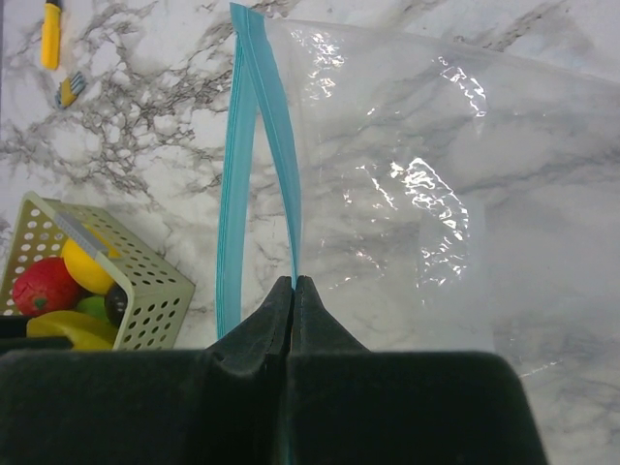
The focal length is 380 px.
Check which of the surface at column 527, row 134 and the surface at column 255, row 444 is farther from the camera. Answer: the surface at column 527, row 134
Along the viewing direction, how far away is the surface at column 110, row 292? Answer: 368 millimeters
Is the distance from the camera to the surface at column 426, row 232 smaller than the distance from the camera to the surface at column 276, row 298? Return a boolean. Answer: false
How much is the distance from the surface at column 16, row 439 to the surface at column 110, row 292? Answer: 381 millimeters
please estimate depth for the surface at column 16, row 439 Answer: 31 millimeters
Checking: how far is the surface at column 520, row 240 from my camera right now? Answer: 256 millimeters
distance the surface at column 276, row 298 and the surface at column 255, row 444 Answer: 60 millimeters
